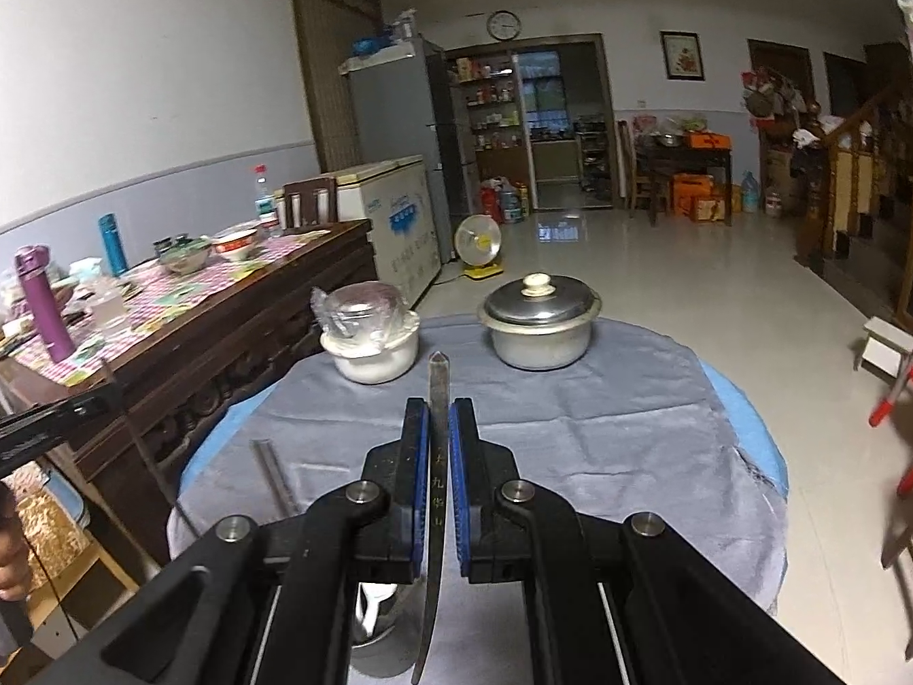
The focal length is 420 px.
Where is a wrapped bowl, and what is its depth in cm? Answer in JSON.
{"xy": [369, 338], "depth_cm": 69.3}
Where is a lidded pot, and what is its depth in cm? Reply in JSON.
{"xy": [539, 324], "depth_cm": 64.9}
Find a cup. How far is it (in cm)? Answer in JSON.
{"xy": [376, 630], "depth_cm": 23.8}
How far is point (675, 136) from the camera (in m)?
3.328
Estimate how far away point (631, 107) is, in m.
3.920
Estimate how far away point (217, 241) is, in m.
0.932
